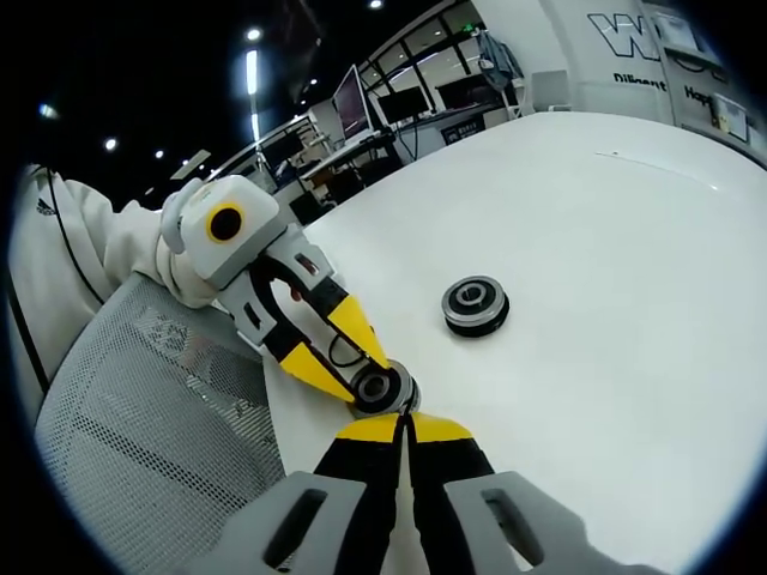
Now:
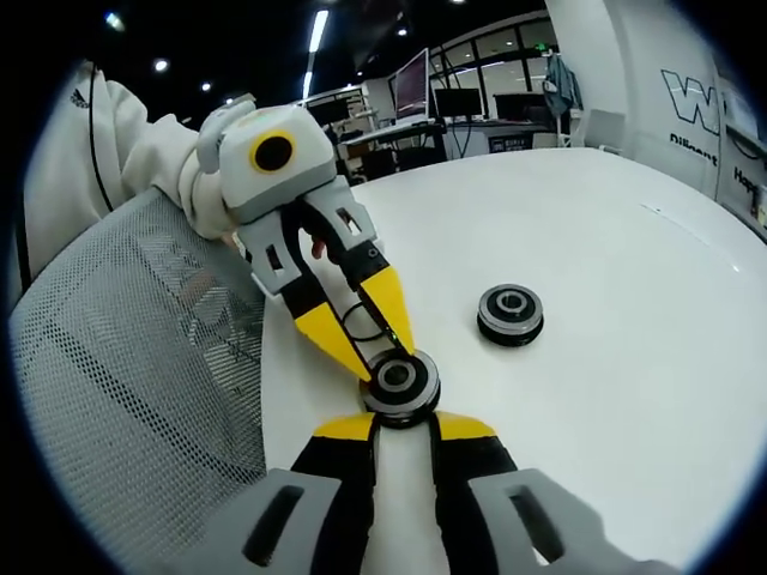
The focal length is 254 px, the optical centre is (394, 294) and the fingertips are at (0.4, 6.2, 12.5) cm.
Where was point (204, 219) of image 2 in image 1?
[187, 291]
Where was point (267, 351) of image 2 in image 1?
[272, 394]
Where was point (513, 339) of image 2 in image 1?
[481, 328]
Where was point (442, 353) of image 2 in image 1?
[418, 358]
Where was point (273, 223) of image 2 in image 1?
[245, 282]
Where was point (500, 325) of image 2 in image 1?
[464, 319]
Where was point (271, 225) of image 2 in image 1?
[243, 285]
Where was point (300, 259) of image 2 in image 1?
[275, 308]
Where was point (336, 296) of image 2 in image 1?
[318, 331]
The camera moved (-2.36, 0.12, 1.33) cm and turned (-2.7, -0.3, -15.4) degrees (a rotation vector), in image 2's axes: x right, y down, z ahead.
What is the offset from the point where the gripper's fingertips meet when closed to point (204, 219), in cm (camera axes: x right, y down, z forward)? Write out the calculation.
In image 1: (187, 291)
Lens distortion: too large to triangulate
Depth by eye ≈ 18.3 cm
Right of the camera ≈ -18.0 cm
Down from the camera ≈ -7.0 cm
From the fingertips = (right, down, depth) - fingertips = (-18.0, -7.0, 18.3) - (0.4, 6.2, 12.5) = (-18.4, -13.2, 5.8) cm
If I closed now, would that point be between the fingertips? no
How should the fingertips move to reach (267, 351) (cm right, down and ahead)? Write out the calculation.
In image 1: (272, 394)
Lens distortion: too large to triangulate
Depth by eye ≈ 18.4 cm
Right of the camera ≈ -10.3 cm
Down from the camera ≈ 4.7 cm
From the fingertips = (right, down, depth) - fingertips = (-10.3, 4.7, 18.4) - (0.4, 6.2, 12.5) = (-10.7, -1.5, 5.9) cm
If I closed now, would that point be between the fingertips? no
